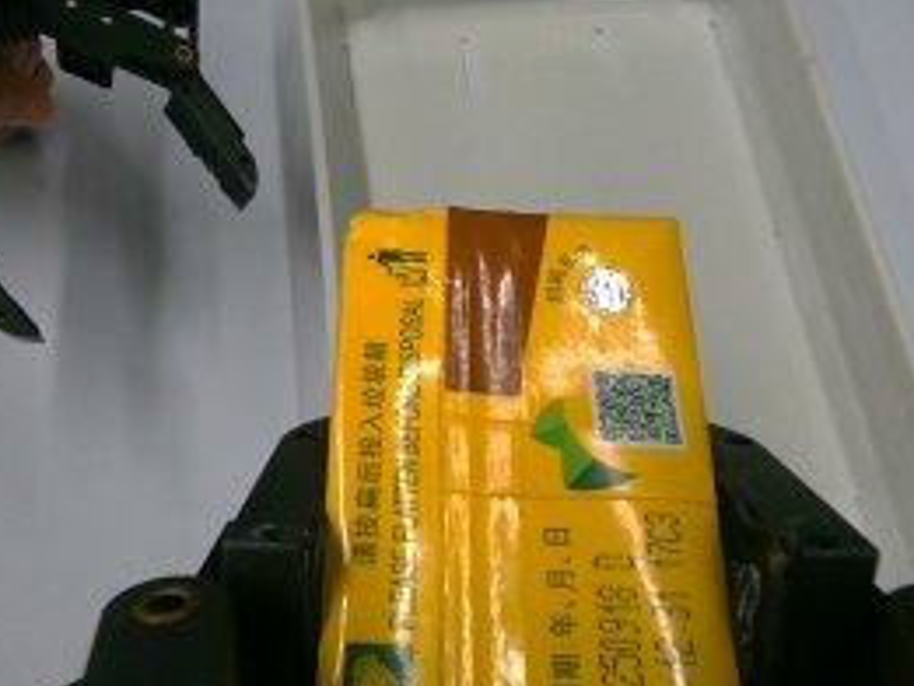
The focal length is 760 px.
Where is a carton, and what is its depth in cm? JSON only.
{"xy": [534, 523], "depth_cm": 8.1}
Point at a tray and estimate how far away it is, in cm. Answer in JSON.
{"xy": [765, 190], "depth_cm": 33.3}
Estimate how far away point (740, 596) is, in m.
0.078
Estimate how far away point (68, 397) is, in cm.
29.5
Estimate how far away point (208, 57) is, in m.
0.355
